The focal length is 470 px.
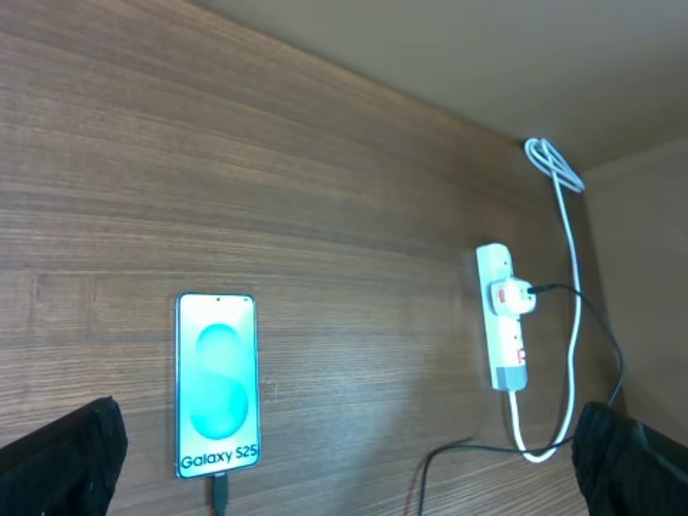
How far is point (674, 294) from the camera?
0.81m

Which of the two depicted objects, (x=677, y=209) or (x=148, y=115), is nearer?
(x=148, y=115)

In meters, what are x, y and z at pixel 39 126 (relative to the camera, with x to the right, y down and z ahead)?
(-0.230, -0.099, 0.354)

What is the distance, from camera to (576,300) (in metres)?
0.83

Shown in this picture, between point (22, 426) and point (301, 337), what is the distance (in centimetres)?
22.7

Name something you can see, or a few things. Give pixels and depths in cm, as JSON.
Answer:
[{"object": "phone", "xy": [218, 387], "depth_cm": 38.7}]

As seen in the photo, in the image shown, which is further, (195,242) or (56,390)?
(195,242)

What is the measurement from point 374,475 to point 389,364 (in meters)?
0.11

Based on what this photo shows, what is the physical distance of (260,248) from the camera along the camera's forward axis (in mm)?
448

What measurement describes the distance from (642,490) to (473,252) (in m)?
0.60

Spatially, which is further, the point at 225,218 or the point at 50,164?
the point at 225,218

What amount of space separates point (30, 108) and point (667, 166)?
0.96 m

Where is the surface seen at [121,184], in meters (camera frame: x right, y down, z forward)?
(-0.181, -0.060, 0.382)

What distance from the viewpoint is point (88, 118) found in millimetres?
377

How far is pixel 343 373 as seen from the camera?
1.559ft

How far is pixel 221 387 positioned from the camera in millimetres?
389

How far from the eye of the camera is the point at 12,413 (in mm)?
306

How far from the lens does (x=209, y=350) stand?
0.39 m
